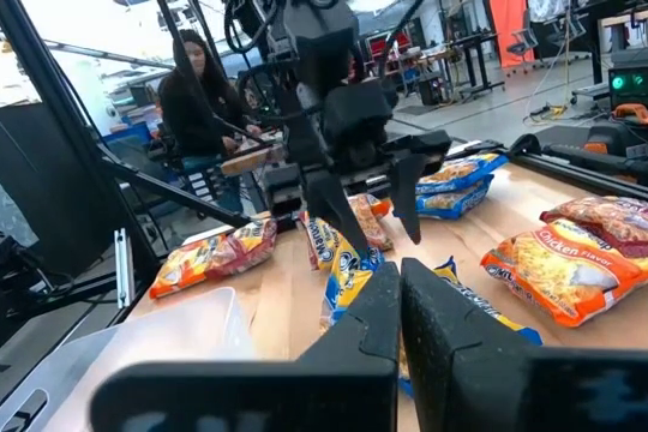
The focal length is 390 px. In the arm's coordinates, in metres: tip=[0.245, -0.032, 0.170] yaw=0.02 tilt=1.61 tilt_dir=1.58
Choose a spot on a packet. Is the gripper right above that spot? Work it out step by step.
Packet: at (562, 269)
Going straight down, the gripper lands: below the picture
Error right in the picture ≈ 0.129 m
Error up in the picture ≈ 0.199 m
Picture right, in the arm's axes = (cos(yaw), sin(yaw)) = (cos(0.02), sin(0.02)) = (1.000, 0.020)
Picture up, in the arm's axes = (-sin(yaw), cos(yaw)) = (-0.020, 1.000)
Move = error right × picture right + error up × picture up = 0.129 × (1.000, 0.020) + 0.199 × (-0.020, 1.000) = (0.125, 0.202) m
Goal = tip + move = (0.245, -0.032) + (0.125, 0.202) = (0.370, 0.170) m
Distance to move = √(0.125² + 0.202²) = 0.238 m
Lined up (within 0.02 m)? 0.238 ≥ 0.02, so no
